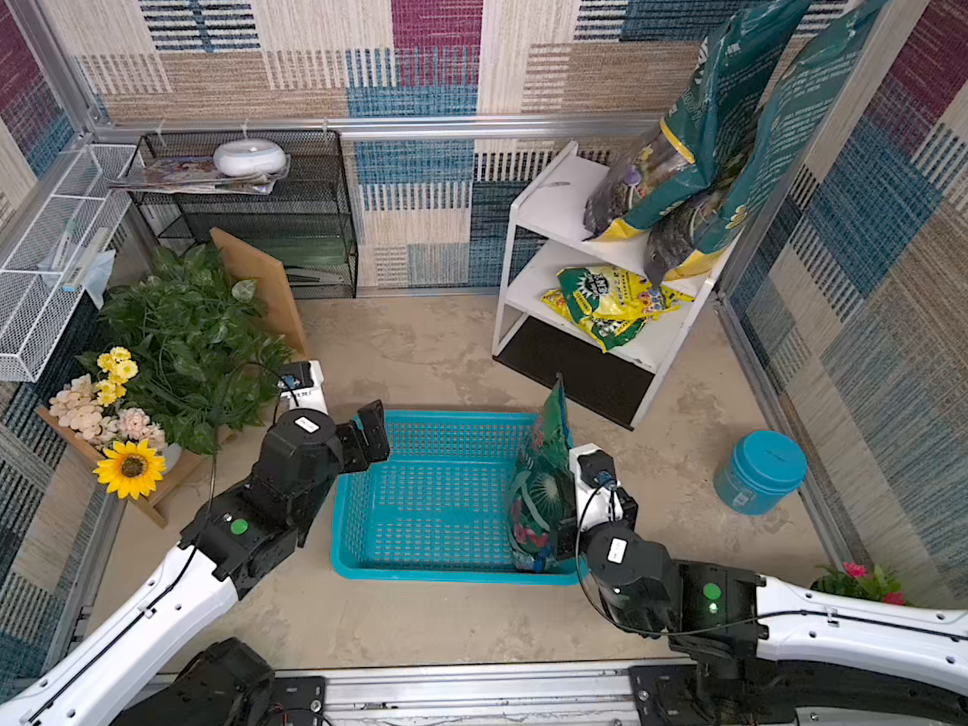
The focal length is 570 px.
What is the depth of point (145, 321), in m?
0.836
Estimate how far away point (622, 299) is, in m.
0.913
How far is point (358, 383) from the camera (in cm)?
108.0
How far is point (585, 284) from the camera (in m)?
0.916
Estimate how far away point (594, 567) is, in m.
0.537
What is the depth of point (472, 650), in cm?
79.6
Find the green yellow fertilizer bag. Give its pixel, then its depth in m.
(611, 306), 0.898 m
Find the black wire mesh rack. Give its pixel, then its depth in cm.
(304, 222), 112.8 cm
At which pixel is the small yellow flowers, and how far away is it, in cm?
(118, 364), 71.2 cm
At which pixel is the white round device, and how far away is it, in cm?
(247, 156), 88.6 cm
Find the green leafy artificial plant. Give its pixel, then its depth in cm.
(194, 336), 82.7 cm
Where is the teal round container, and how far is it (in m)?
(766, 469), 0.837 m
